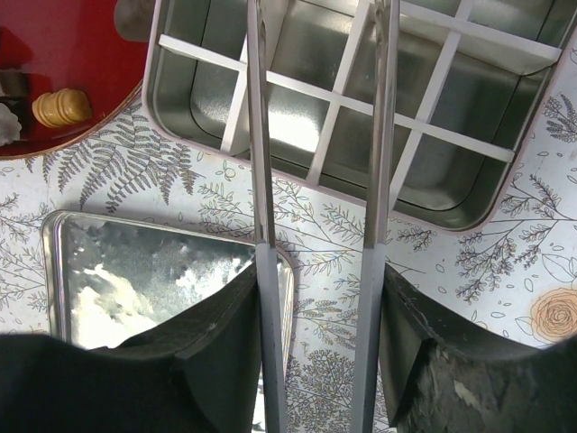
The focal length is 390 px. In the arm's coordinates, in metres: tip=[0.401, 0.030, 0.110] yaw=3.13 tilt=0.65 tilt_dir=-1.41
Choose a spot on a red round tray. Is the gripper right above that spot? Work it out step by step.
Red round tray: at (62, 44)
Where the gripper would land: (344, 210)
Gap right in the image ~ -0.178 m
Gap up in the image ~ 0.105 m
Image right, in the arm's axes = (cos(yaw), sin(yaw)) = (cos(3.13), sin(3.13)) = (-1.000, 0.012)
Image up, in the arm's axes = (-sin(yaw), cos(yaw)) = (-0.012, -1.000)
Move = gap right * image right + gap up * image up = -0.178 * (-1.000, 0.012) + 0.105 * (-0.012, -1.000) = (0.177, -0.107) m
Goal = tip + move = (0.401, 0.030) + (0.177, -0.107) = (0.578, -0.077) m
Distance to move = sqrt(0.177**2 + (-0.107)**2) = 0.207 m
Lined up (within 0.02 m)? 0.207 >= 0.02, so no
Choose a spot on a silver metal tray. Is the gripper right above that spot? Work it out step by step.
Silver metal tray: at (480, 45)
Where the gripper would land: (344, 210)
Gap right in the image ~ 0.067 m
Gap up in the image ~ 0.090 m
Image right, in the arm's axes = (cos(yaw), sin(yaw)) = (cos(3.13), sin(3.13)) = (-1.000, 0.012)
Image up, in the arm's axes = (-sin(yaw), cos(yaw)) = (-0.012, -1.000)
Move = gap right * image right + gap up * image up = 0.067 * (-1.000, 0.012) + 0.090 * (-0.012, -1.000) = (-0.068, -0.089) m
Goal = tip + move = (0.401, 0.030) + (-0.068, -0.089) = (0.333, -0.059) m
Distance to move = sqrt((-0.068)**2 + (-0.089)**2) = 0.112 m
Lined up (within 0.02 m)? 0.112 >= 0.02, so no
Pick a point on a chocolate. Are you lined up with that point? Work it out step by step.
Chocolate: at (4, 83)
Where the gripper would land: (344, 210)
Gap right in the image ~ -0.207 m
Gap up in the image ~ 0.081 m
Image right, in the arm's axes = (cos(yaw), sin(yaw)) = (cos(3.13), sin(3.13)) = (-1.000, 0.012)
Image up, in the arm's axes = (-sin(yaw), cos(yaw)) = (-0.012, -1.000)
Move = gap right * image right + gap up * image up = -0.207 * (-1.000, 0.012) + 0.081 * (-0.012, -1.000) = (0.206, -0.083) m
Goal = tip + move = (0.401, 0.030) + (0.206, -0.083) = (0.607, -0.053) m
Distance to move = sqrt(0.206**2 + (-0.083)**2) = 0.222 m
Lined up (within 0.02 m)? 0.222 >= 0.02, so no
